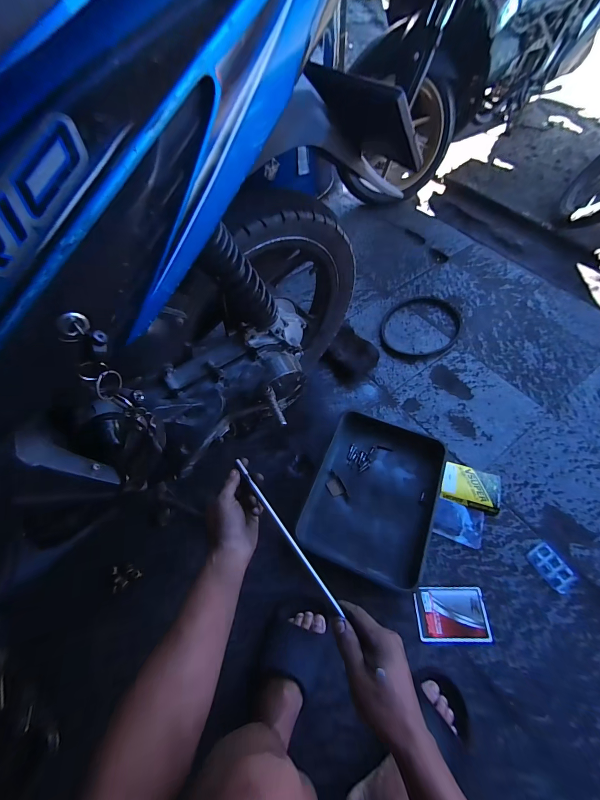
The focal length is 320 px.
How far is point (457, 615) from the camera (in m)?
0.624
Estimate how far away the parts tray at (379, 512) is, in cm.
73.4
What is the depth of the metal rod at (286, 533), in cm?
44.3
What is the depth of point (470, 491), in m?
0.727
